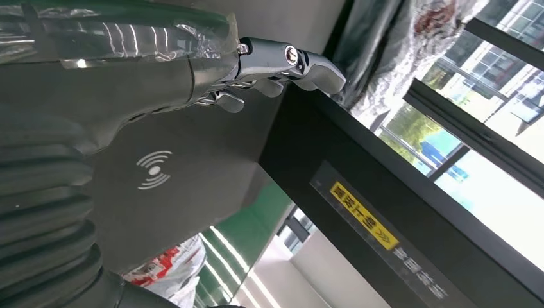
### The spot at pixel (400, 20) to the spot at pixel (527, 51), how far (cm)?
268.5 cm.

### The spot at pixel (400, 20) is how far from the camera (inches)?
14.1 in.

